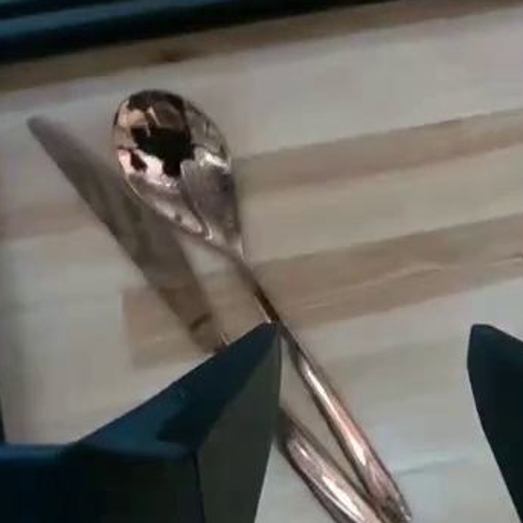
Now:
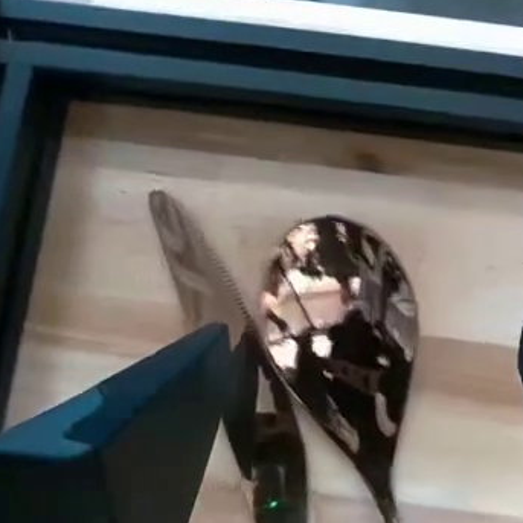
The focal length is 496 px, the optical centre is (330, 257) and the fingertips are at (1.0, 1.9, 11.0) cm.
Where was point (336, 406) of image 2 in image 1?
[186, 210]
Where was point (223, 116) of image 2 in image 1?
[58, 55]
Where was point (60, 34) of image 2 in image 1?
out of view
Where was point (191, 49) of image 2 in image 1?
[22, 8]
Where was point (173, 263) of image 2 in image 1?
[60, 163]
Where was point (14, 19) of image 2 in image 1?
out of view
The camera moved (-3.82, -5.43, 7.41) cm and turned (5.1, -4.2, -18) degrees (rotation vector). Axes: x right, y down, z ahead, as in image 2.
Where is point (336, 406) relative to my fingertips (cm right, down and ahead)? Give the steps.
In image 1: (186, 210)
Lens distortion: small
With the camera's turn undone = (186, 210) rotated by (-5.1, 4.2, 18) degrees = (239, 219)
Shift in y = 219 - 406 = -187 px
Pixels from centre = 219 - 257 = -38 px
Depth = (focal length * move down - pixels from centre * move ahead) / shift = (496 * (-5.43) - (-38) * 7.41) / (-187) = (-2693.28 - (-281.58)) / (-187) = -2411.7 / (-187) = 12.9 cm
Right of the camera = (x - centre x) * depth / focal length = (336 - 330) * 12.9 / 496 = 0.2 cm
Down from the camera = (y - centre y) * depth / focal length = (406 - 257) * 12.9 / 496 = 3.9 cm
From the fingertips = (right, down, depth) - fingertips = (0.2, 3.9, 12.9) - (1.0, 1.9, 11.0) = (-0.8, 2.0, 1.9) cm
Between the fingers? no
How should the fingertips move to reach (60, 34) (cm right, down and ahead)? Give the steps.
In image 1: out of view, so can't triangulate
Depth by eye ≈ 13.8 cm
Right of the camera = (x - centre x) * depth / focal length = (60 - 330) * 13.8 / 496 = -7.5 cm
Down from the camera = (y - centre y) * depth / focal length = (34 - 257) * 13.8 / 496 = -6.2 cm
From the fingertips = (right, down, depth) - fingertips = (-7.5, -6.2, 13.8) - (1.0, 1.9, 11.0) = (-8.5, -8.1, 2.8) cm
Between the fingers? no
